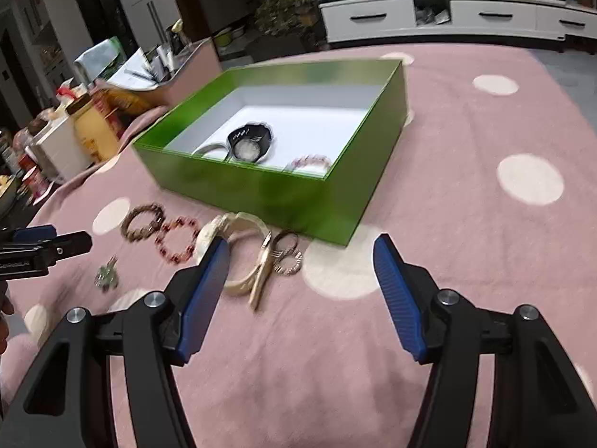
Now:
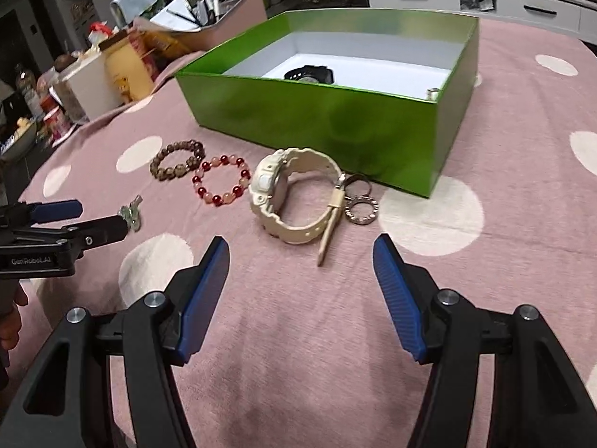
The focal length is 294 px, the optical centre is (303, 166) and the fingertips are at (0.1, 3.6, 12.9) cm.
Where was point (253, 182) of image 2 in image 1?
[197, 246]
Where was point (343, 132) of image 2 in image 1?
[269, 196]
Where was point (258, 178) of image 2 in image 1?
[199, 244]
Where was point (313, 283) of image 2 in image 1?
[249, 326]
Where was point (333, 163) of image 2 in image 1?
[261, 226]
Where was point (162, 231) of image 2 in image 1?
[135, 287]
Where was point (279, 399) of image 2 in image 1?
[227, 417]
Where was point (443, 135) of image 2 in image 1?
[361, 187]
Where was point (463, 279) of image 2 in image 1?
[373, 317]
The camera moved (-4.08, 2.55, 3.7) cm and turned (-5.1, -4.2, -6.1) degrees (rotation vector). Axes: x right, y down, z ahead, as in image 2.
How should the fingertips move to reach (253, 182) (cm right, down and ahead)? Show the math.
Match in image 1: (197, 246)
Lens distortion: too large to triangulate
Depth by eye ≈ 18.4 cm
Right of the camera = (x - centre x) · depth / focal length = (253 - 303) · 18.4 / 294 = -3.1 cm
Down from the camera = (y - centre y) · depth / focal length = (182 - 166) · 18.4 / 294 = 1.0 cm
Offset = (right, down, depth) - fingertips = (-3.1, 1.0, 18.4) - (0.1, 3.6, 12.9) = (-3.2, -2.6, 5.5) cm
Is that point where the fingertips would close? no
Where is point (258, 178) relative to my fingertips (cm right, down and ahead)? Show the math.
Match in image 1: (199, 244)
Lens distortion: too large to triangulate
Depth by eye ≈ 18.2 cm
Right of the camera = (x - centre x) · depth / focal length = (258 - 303) · 18.2 / 294 = -2.8 cm
Down from the camera = (y - centre y) · depth / focal length = (178 - 166) · 18.2 / 294 = 0.7 cm
Offset = (right, down, depth) - fingertips = (-2.8, 0.7, 18.2) - (0.1, 3.6, 12.9) = (-2.9, -2.9, 5.3) cm
Is that point where the fingertips would close? no
